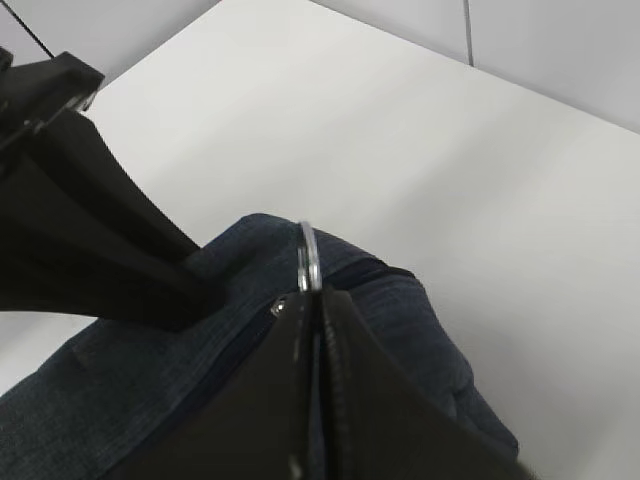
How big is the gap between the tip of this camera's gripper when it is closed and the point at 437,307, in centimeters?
24.0

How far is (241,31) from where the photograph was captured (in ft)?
2.160

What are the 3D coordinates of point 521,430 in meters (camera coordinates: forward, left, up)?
(0.285, -0.115, -0.120)

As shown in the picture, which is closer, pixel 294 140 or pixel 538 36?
pixel 538 36

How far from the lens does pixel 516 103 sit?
42.6 cm

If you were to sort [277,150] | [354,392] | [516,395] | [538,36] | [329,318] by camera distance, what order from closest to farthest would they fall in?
[354,392] < [329,318] < [516,395] < [538,36] < [277,150]

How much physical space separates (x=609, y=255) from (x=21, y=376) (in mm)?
480

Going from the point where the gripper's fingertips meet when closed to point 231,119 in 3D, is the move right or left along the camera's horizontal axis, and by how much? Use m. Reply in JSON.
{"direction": "left", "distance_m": 0.101}

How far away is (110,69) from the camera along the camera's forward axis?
2.269 feet

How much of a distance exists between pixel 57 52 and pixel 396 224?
0.520 metres

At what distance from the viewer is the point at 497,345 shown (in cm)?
31.6

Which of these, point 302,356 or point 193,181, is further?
point 193,181

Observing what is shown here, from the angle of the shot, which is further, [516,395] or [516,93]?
[516,93]

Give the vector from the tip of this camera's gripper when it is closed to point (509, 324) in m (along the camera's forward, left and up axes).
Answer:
(0.200, -0.123, -0.042)

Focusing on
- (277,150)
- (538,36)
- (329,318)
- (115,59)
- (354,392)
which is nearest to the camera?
(354,392)

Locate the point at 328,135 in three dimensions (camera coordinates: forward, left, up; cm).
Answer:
(48.3, -0.6, 8.5)

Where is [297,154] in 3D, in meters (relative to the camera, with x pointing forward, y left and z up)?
(0.483, 0.024, 0.066)

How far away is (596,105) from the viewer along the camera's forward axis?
38.7 centimetres

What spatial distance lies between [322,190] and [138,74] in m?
0.393

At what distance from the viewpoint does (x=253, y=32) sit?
0.646 meters

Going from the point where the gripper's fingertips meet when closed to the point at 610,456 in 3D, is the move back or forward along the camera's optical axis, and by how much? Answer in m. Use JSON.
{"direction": "forward", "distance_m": 0.142}

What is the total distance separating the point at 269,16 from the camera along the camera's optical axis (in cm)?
65.6

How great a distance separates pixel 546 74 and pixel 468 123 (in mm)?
70

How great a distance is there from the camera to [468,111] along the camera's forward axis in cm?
43.9

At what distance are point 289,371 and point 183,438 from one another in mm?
22

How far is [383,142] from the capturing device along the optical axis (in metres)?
0.453

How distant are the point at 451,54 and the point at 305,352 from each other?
18.09 inches
